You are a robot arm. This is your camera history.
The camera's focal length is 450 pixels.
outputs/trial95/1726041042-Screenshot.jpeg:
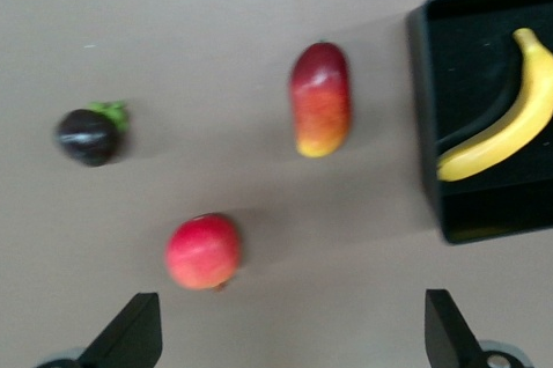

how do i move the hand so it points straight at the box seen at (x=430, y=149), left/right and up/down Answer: Right by 11.3 centimetres and up by 2.0 centimetres
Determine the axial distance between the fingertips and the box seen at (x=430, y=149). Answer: Roughly 27.3 centimetres
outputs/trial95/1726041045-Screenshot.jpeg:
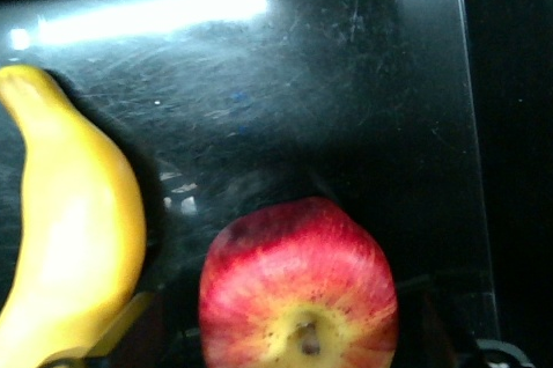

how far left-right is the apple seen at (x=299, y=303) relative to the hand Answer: Right by 0.3 centimetres
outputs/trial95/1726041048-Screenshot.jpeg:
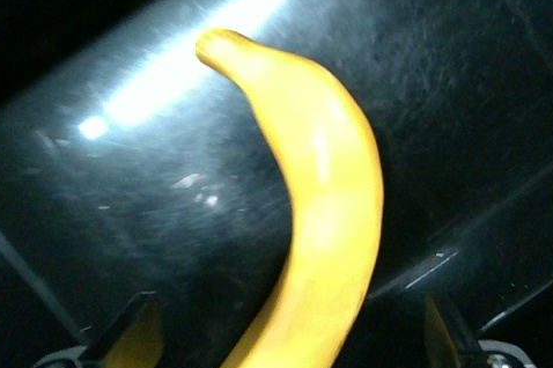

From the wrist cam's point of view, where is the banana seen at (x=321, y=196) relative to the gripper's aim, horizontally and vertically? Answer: Right by 0.9 centimetres and up by 4.0 centimetres
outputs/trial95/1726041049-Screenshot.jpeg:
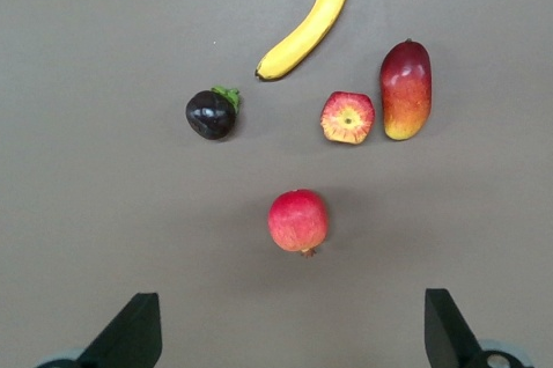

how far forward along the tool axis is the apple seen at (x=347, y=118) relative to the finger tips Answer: Roughly 37.3 centimetres
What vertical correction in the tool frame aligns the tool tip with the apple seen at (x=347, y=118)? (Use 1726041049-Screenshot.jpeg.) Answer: Up by 4.5 centimetres
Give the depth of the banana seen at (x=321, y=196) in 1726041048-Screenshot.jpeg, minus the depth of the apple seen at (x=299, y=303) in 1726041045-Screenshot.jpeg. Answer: 2.8 centimetres
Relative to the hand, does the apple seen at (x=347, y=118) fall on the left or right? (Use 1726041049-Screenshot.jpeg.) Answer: Right
